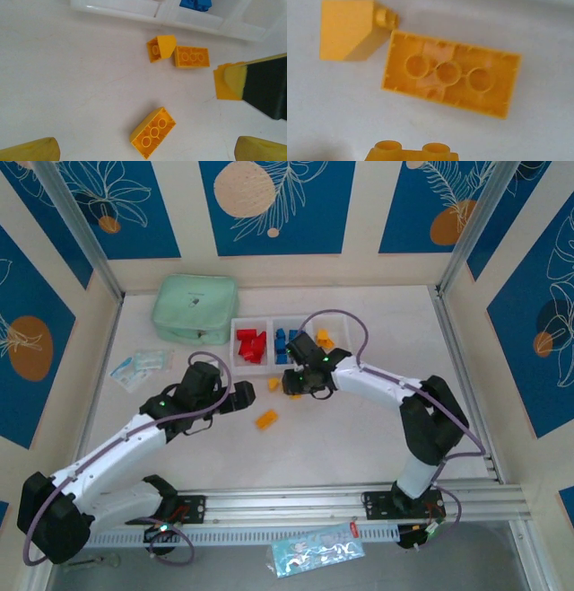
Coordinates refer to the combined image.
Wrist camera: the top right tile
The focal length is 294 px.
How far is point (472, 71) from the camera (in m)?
0.141
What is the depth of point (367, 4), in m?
0.143
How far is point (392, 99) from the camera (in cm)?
17.6
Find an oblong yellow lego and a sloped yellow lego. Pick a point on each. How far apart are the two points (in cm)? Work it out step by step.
Oblong yellow lego: pixel (450, 74), depth ≈ 14.6 cm
Sloped yellow lego: pixel (349, 29), depth ≈ 14.7 cm
Offset across the image ≈ 5.5 cm
Depth offset = 14.7 - 14.6 = 0.1 cm
Distance = √(offset across the image² + depth offset²) = √(5.5² + 0.1²) = 5.5 cm
